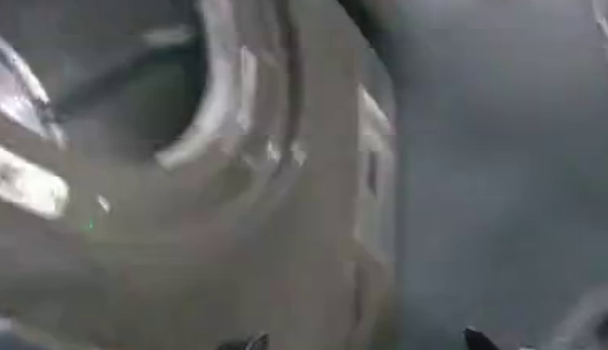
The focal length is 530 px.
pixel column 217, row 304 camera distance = 46 centimeters
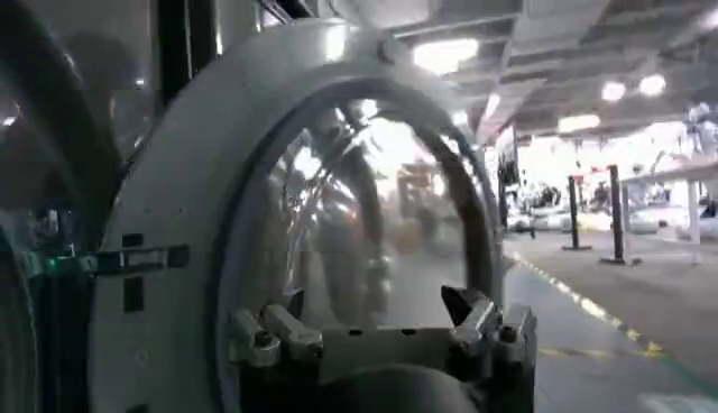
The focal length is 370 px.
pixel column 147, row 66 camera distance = 28 centimeters
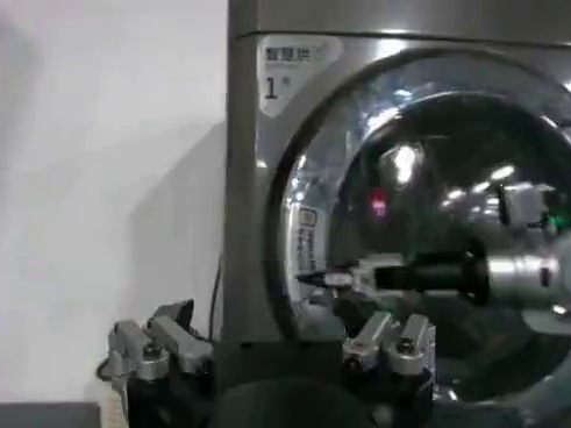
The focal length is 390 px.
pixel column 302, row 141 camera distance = 54 centimeters
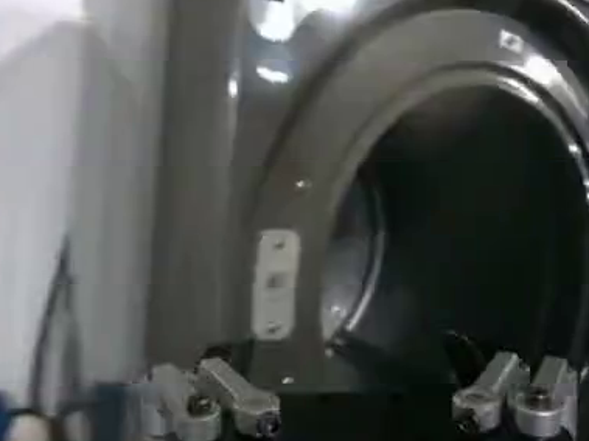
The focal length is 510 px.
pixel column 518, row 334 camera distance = 61 centimeters
